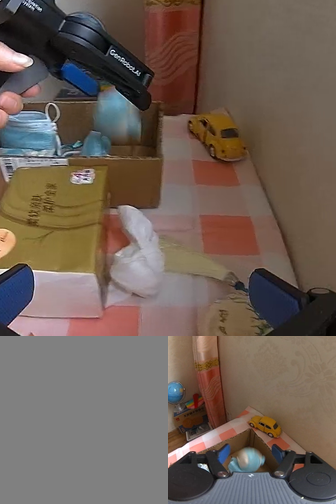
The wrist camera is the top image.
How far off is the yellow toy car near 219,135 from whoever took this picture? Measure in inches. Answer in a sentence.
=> The scene depth at the yellow toy car near 219,135 is 17 in.
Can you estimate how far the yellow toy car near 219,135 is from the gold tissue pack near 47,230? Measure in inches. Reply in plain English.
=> Straight-line distance, the gold tissue pack near 47,230 to the yellow toy car near 219,135: 11 in.
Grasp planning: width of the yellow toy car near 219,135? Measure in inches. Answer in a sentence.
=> For the yellow toy car near 219,135, the width is 2 in.
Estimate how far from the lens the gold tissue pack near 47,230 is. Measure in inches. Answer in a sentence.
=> Seen from the camera, the gold tissue pack near 47,230 lies at a depth of 10 in.
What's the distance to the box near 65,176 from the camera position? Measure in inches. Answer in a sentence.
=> The box near 65,176 appears at a camera distance of 12 in.
